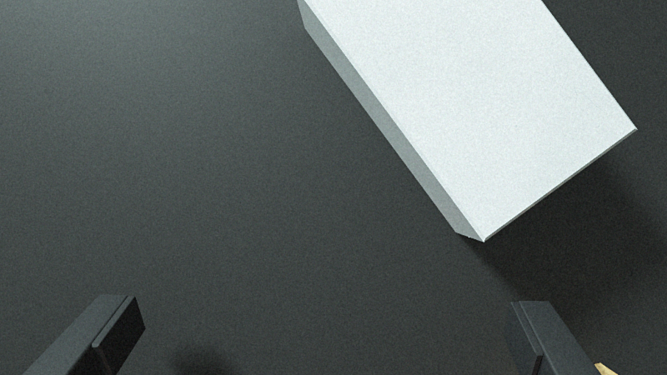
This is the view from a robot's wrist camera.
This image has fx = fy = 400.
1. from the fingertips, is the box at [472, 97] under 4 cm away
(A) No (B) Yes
(A)
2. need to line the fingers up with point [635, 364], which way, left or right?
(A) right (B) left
(A)
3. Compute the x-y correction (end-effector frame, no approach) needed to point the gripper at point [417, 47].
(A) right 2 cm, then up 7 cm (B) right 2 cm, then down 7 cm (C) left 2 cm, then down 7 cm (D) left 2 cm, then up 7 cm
(A)
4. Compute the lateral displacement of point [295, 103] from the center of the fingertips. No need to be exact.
left 1 cm
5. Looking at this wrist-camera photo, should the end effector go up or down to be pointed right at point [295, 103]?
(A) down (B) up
(B)
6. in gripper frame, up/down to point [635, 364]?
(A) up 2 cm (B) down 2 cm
(B)
